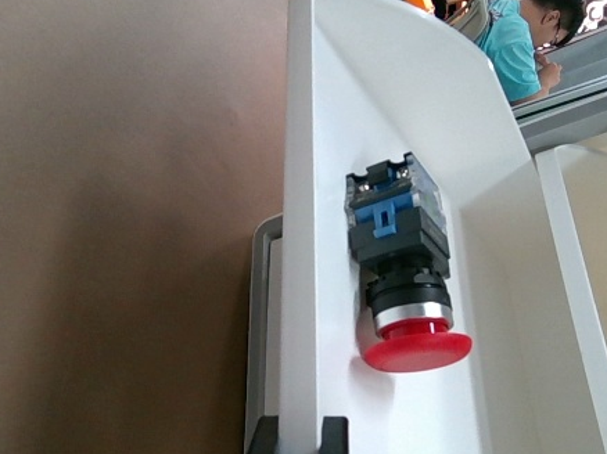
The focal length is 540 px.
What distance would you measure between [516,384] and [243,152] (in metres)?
0.265

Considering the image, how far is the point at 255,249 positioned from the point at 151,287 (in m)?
0.104

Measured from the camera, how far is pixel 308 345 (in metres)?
0.150

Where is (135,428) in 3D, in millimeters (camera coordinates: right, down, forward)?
(-88, 106, 283)

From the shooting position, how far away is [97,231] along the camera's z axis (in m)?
0.297

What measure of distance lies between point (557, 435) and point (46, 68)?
0.347 m

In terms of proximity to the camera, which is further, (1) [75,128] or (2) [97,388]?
(1) [75,128]

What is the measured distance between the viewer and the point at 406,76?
0.881ft

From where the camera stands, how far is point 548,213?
0.991 feet

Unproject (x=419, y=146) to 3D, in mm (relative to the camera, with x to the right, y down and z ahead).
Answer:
(66, -46, 304)

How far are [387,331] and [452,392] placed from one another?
0.279ft

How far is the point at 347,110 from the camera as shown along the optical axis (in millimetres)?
247

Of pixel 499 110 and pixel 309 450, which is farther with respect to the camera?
pixel 499 110

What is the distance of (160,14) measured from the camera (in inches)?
15.57

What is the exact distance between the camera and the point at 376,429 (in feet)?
0.643

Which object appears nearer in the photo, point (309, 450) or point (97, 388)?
point (309, 450)

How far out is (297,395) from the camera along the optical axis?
0.144 m

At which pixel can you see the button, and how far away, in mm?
(405, 281), 195 mm
